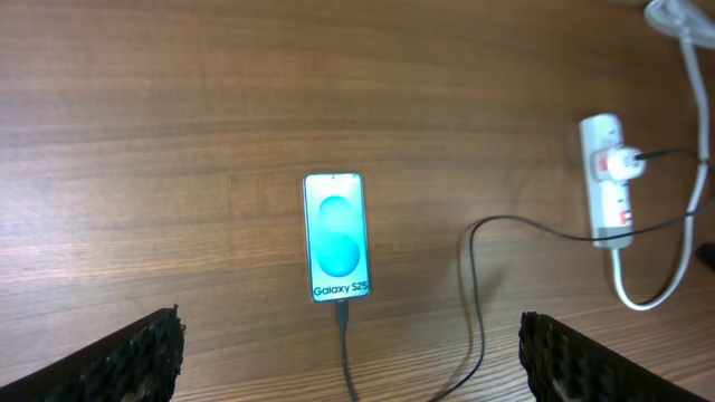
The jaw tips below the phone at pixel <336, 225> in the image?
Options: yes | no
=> yes
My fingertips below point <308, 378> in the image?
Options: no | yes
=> no
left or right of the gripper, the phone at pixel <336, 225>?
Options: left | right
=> left
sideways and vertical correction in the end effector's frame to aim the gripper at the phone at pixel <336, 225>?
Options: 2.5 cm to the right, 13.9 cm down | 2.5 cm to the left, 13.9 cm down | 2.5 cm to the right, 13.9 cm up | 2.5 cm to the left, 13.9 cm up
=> 2.5 cm to the left, 13.9 cm down
